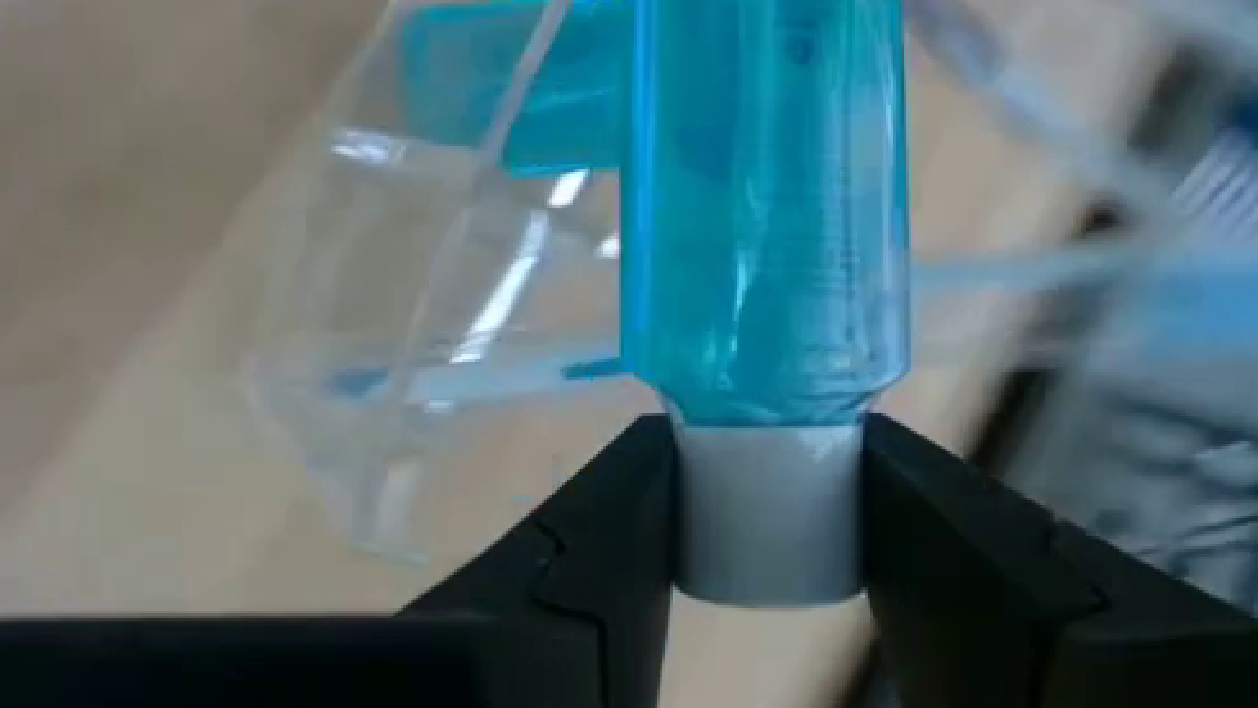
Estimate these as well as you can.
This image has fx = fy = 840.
I'm curious how wide the white cap at (768, 478) is.

Just about 20mm.

